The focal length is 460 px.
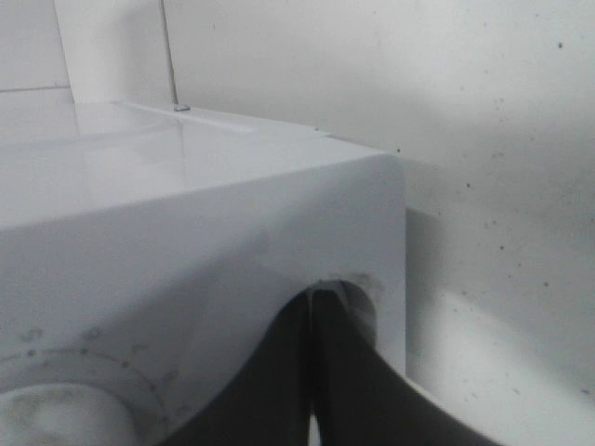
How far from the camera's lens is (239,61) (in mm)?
237

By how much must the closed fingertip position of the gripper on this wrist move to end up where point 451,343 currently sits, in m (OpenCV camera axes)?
(0.045, 0.009, 0.016)

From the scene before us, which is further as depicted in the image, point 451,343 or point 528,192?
point 451,343

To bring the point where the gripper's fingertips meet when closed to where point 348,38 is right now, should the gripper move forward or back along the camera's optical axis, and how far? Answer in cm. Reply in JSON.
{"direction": "forward", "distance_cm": 3.8}

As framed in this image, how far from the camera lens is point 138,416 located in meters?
0.089

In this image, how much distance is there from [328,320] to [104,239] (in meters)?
0.049

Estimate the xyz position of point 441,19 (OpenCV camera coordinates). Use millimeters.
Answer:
(38, -49, 123)

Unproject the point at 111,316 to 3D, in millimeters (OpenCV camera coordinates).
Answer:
(-34, 20, 84)

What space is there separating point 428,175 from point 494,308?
0.131 feet

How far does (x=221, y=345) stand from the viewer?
97 mm

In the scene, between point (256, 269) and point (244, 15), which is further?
point (244, 15)

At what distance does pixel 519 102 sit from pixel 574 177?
2.1 centimetres

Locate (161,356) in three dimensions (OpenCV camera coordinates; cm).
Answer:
(-2.6, 2.9, 9.0)

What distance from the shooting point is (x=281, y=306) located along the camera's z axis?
105 mm

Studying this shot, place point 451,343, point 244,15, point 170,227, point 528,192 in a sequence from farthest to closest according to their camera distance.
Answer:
point 244,15, point 451,343, point 528,192, point 170,227

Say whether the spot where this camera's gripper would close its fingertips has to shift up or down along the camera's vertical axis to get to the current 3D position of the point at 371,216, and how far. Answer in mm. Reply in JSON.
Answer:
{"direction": "up", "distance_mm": 29}

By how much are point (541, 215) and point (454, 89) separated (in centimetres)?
3.9

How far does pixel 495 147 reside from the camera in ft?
0.375

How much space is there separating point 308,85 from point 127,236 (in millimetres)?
118

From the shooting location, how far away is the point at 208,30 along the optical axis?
0.267 metres

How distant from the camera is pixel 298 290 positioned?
0.344 ft

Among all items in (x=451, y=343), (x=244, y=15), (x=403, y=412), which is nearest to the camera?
(x=403, y=412)

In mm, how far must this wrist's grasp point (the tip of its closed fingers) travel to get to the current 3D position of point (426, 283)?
45

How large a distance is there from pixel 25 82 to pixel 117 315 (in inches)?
31.91

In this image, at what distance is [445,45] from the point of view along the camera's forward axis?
12.3 cm

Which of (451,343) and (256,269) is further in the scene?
(451,343)

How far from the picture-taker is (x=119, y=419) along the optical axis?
0.271 feet
